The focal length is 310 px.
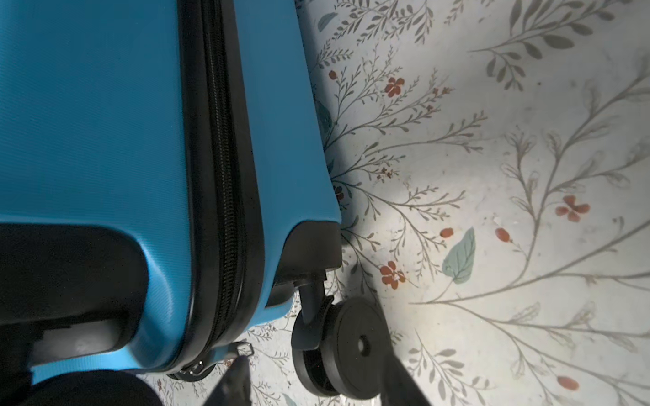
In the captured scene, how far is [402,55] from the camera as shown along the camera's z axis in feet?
0.712

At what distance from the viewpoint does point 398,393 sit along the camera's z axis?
7.9 centimetres

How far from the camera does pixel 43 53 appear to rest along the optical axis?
11.6 cm

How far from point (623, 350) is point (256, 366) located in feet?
0.984

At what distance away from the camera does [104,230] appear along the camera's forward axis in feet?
0.376

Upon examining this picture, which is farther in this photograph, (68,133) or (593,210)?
(593,210)

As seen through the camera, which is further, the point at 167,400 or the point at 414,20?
the point at 167,400

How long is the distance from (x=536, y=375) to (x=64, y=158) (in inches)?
9.23

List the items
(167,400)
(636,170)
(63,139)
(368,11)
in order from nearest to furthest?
(63,139) < (636,170) < (368,11) < (167,400)

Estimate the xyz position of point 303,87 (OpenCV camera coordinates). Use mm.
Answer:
(-16, -81, 229)

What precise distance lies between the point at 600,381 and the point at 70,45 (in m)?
0.271

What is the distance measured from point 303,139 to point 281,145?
24 millimetres

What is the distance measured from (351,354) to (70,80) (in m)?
0.191

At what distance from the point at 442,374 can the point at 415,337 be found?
25mm

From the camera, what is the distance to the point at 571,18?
15.4 cm

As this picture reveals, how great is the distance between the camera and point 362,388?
18.9cm

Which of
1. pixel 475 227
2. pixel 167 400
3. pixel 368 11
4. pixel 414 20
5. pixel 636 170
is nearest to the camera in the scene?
pixel 636 170

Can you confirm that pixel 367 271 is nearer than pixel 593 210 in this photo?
No

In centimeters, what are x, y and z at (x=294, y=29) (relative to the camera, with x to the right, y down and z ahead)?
(-2.5, -13.2, 24.6)

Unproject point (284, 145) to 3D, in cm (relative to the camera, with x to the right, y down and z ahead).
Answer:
(-2.6, -3.4, 19.2)

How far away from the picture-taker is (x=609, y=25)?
144 millimetres

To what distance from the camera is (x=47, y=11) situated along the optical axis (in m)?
0.121

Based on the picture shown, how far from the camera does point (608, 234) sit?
0.144 meters
